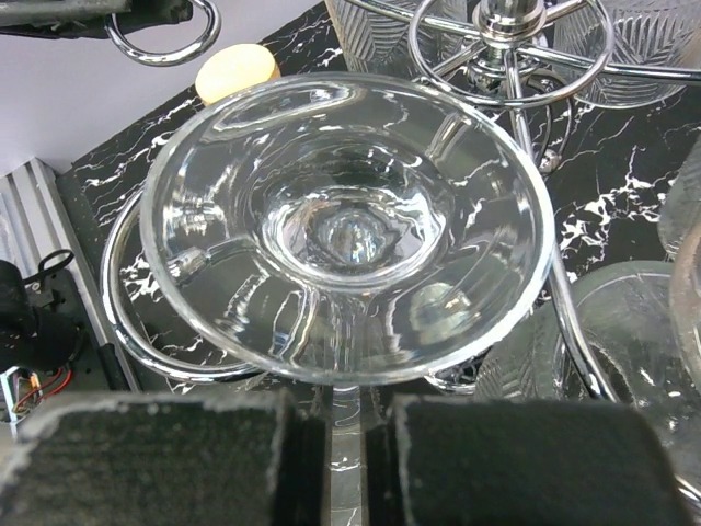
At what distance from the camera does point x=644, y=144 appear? Maybe 45.1 cm.
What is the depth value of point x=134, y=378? Roughly 46.5 cm.
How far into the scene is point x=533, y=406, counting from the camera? It's roughly 3.4 cm from the lens.
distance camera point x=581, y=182 It's 44.7 cm away.
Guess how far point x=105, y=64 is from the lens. The camera is 57.6 cm from point x=105, y=64.
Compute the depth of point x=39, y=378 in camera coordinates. Roughly 46.9 cm from the viewpoint.
